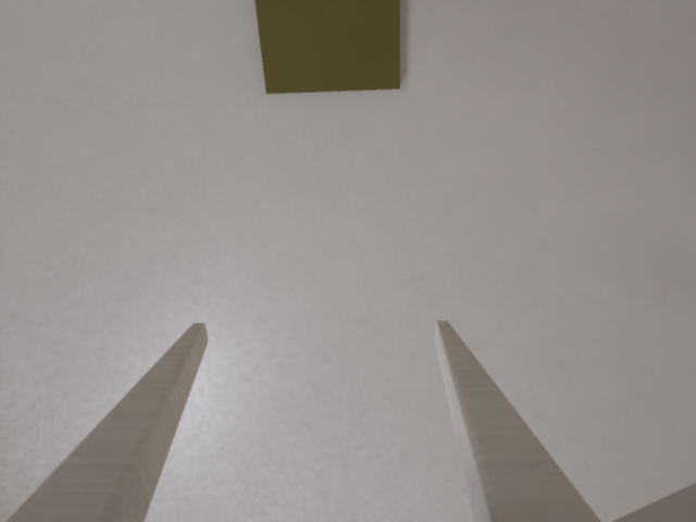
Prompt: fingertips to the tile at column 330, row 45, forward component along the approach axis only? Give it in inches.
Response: 9.1 in.

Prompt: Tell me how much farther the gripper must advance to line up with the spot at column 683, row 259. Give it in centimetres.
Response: The spot at column 683, row 259: 22.5 cm.

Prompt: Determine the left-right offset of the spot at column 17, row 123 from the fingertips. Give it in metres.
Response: It comes to 0.235 m to the left.

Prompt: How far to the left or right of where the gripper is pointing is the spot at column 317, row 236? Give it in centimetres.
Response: It's 1.8 cm to the left.

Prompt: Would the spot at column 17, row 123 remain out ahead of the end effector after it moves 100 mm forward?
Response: Yes

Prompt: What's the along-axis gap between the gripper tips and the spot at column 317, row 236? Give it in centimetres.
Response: 23.9 cm along the approach axis.

